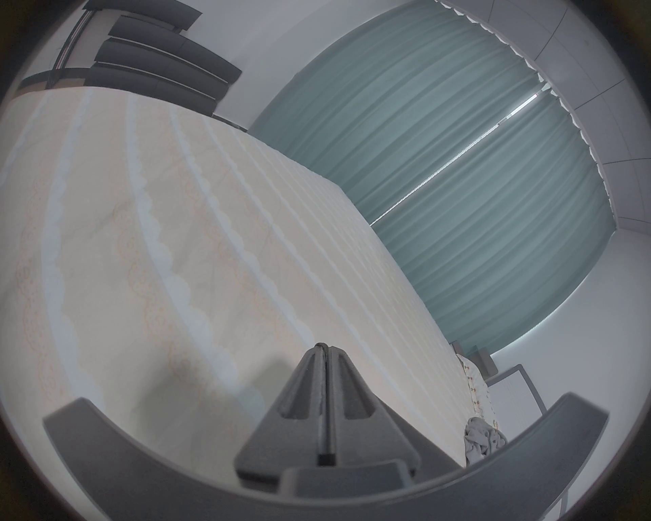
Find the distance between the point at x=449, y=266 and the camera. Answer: The depth of the point at x=449, y=266 is 119.1 centimeters.
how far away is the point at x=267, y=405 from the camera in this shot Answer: Looking through the camera, the point at x=267, y=405 is about 9.4 centimeters away.
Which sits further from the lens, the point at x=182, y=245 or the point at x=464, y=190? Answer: From the camera's viewpoint, the farther of the point at x=464, y=190 and the point at x=182, y=245 is the point at x=464, y=190.
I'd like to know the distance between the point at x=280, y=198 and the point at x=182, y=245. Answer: From the point at x=280, y=198 to the point at x=182, y=245 it is 21.6 centimeters.
